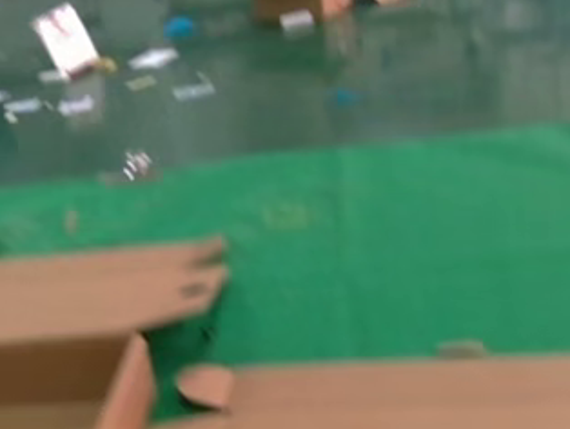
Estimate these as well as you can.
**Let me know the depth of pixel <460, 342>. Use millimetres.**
Approximately 507 mm.

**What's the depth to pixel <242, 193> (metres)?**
Approximately 0.776 m.

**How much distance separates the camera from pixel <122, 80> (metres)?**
Approximately 4.002 m.

